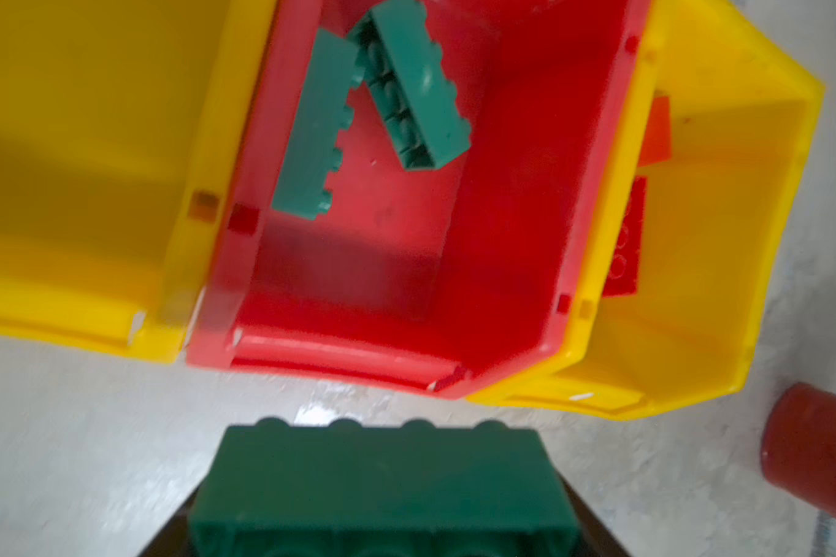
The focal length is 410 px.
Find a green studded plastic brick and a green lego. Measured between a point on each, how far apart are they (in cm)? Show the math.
Green studded plastic brick: pixel (411, 90), depth ≈ 16.1 cm
Green lego: pixel (301, 197), depth ≈ 15.0 cm
Difference in the image plane ≈ 5.7 cm
Depth difference = 16.1 - 15.0 = 1.1 cm
Distance = √(difference in the image plane² + depth difference²) = √(5.7² + 1.1²) = 5.8 cm
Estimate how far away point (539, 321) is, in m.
0.145
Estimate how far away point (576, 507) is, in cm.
7.4
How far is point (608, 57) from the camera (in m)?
0.142
